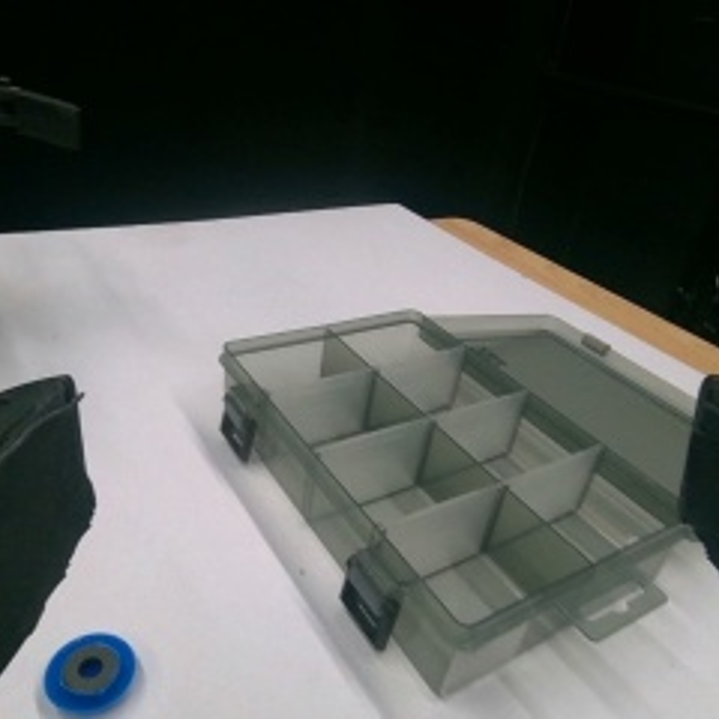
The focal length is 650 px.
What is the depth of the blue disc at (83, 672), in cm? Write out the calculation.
True span ≈ 2.8 cm
Endpoints: (46, 672), (133, 672)
Span in the image = 133 - 46 = 87 px
Distance from the camera = focal length · true span / span in the image = 650 · 2.8 / 87 = 20.9 cm
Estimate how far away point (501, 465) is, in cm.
34.6
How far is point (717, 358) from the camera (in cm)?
50.4
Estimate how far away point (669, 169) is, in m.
1.479
